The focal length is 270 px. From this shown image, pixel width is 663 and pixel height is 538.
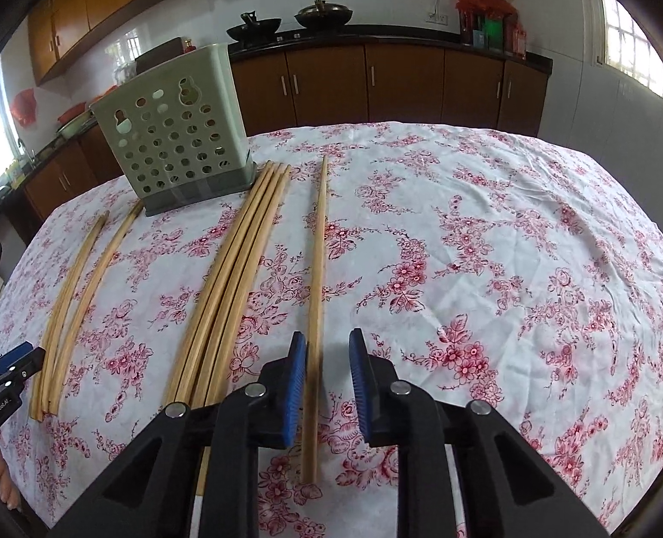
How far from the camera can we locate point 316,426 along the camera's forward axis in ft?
0.347

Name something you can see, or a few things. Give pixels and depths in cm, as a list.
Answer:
- single chopstick [318, 273]: 16.2 cm
- table [522, 251]: 16.2 cm

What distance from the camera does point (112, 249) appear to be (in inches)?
7.96

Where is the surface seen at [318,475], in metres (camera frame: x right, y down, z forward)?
(-0.005, 0.091, 0.091)

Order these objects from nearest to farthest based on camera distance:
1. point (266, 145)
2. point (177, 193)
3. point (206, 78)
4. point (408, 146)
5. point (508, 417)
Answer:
point (508, 417) < point (206, 78) < point (177, 193) < point (408, 146) < point (266, 145)

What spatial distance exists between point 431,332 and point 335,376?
0.055m

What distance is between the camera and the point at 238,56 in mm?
937

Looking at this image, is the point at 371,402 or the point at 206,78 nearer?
the point at 371,402

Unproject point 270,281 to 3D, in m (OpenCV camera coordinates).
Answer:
(-0.039, 0.008, 0.165)

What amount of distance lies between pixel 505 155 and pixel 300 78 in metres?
1.191

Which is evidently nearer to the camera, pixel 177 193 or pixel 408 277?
pixel 408 277

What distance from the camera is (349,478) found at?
89 millimetres

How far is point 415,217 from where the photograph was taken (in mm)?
195

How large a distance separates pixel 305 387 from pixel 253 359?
0.033 meters

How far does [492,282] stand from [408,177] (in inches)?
5.19

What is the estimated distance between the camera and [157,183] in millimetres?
216

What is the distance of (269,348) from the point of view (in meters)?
0.135

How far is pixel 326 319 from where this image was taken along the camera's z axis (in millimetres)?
144
